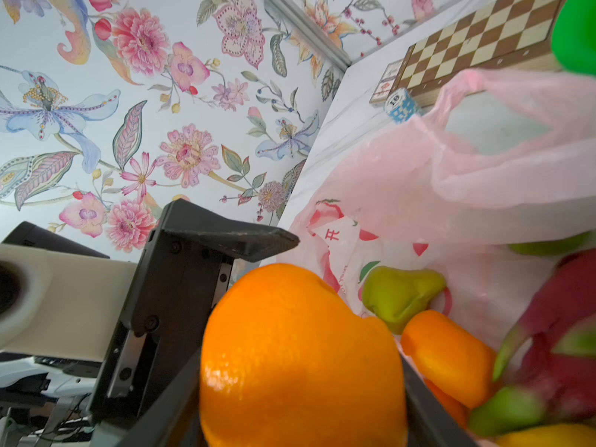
Q: Say the depth of the spot at pixel (539, 179).
Options: 2.4 inches | 10.6 inches | 3.9 inches | 6.4 inches
A: 3.9 inches
Q: Camera distance of the spot at pixel (406, 85)?
Options: 36.7 inches | 7.7 inches | 16.9 inches
A: 16.9 inches
Q: Need the farther of the spot at pixel (283, 240) and the spot at pixel (237, 158) from the camera.
Options: the spot at pixel (237, 158) | the spot at pixel (283, 240)
A: the spot at pixel (237, 158)
Q: Need to know the nearer one: the spot at pixel (153, 124) or the spot at pixel (402, 86).
Options: the spot at pixel (402, 86) | the spot at pixel (153, 124)
A: the spot at pixel (402, 86)
Q: depth from camera for the spot at pixel (395, 15)
Options: 22.6 inches | 40.9 inches
A: 22.6 inches
Q: Now find how far the spot at pixel (237, 158) is from the spot at pixel (406, 85).
Options: 9.3 inches | 17.9 inches
A: 17.9 inches
